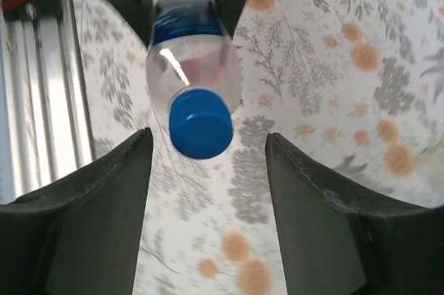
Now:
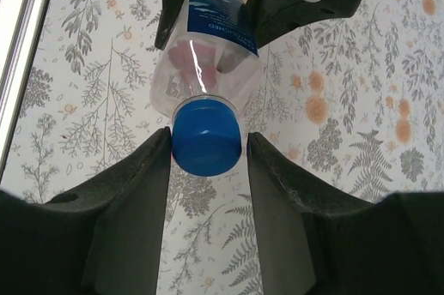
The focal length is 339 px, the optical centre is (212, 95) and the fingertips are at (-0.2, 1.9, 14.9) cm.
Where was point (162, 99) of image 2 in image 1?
[159, 106]
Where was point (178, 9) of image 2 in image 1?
[150, 33]
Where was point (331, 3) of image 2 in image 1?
out of view
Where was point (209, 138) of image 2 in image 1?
[196, 120]
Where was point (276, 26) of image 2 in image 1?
[232, 2]
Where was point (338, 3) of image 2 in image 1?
out of view
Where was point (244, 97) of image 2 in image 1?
[226, 77]
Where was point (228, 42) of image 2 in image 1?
[190, 37]
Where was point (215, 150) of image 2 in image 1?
[206, 131]
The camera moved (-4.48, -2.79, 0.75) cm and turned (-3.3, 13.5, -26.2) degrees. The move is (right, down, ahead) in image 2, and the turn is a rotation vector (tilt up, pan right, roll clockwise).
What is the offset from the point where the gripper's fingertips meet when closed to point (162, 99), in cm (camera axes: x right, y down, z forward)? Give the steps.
Match in image 1: (159, 106)
Lens distortion: small
Without the rotation = (159, 106) rotated by (3.3, -13.5, 26.2) degrees = (80, 42)
Shift in x = 80 - 162 = -82 px
Pixels from centre = 80 - 212 = -132 px
Depth = (focal length × move right - pixels from centre × move ahead) / shift = (339 × (-4.48) - (-132) × 0.75) / (-82) = (-1518.72 - (-99)) / (-82) = -1419.72 / (-82) = 17.3 cm
Right of the camera = (x - centre x) × depth / focal length = (162 - 212) × 17.3 / 339 = -2.6 cm
Down from the camera = (y - centre y) × depth / focal length = (99 - 95) × 17.3 / 339 = 0.2 cm
From the fingertips = (right, down, depth) - fingertips = (-2.6, 0.2, 17.3) - (-0.2, 1.9, 14.9) = (-2.4, -1.7, 2.4) cm
Is that point where the fingertips would close? no
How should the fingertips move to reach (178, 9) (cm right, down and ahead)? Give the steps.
Match in image 1: (150, 33)
Lens distortion: small
Without the rotation = (150, 33) rotated by (3.3, -13.5, 26.2) degrees = (106, -33)
Shift in x = 106 - 178 = -72 px
Pixels from centre = 106 - 212 = -106 px
Depth = (focal length × move right - pixels from centre × move ahead) / shift = (339 × (-4.48) - (-106) × 0.75) / (-72) = (-1518.72 - (-79.5)) / (-72) = -1439.22 / (-72) = 20.0 cm
Right of the camera = (x - centre x) × depth / focal length = (178 - 212) × 20.0 / 339 = -2.0 cm
Down from the camera = (y - centre y) × depth / focal length = (9 - 95) × 20.0 / 339 = -5.1 cm
From the fingertips = (right, down, depth) - fingertips = (-2.0, -5.1, 20.0) - (-0.2, 1.9, 14.9) = (-1.8, -7.0, 5.1) cm
Is that point where the fingertips would close? no
